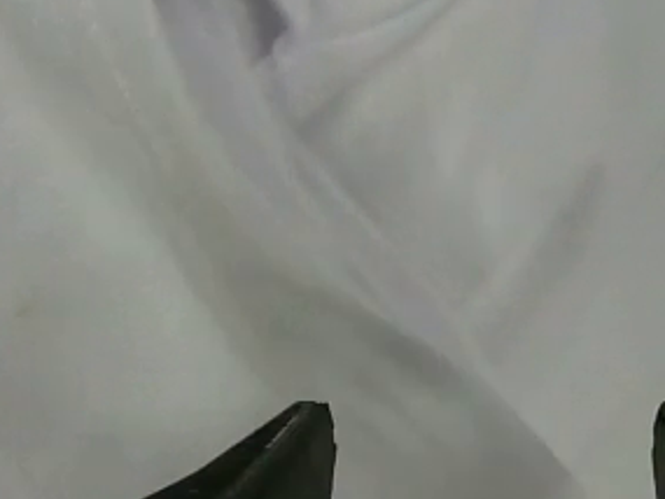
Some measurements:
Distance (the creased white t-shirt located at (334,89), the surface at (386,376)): 6 cm
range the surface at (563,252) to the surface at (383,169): 5 cm
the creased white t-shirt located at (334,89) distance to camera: 18 cm
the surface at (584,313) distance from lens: 20 cm
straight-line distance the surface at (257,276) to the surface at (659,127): 10 cm
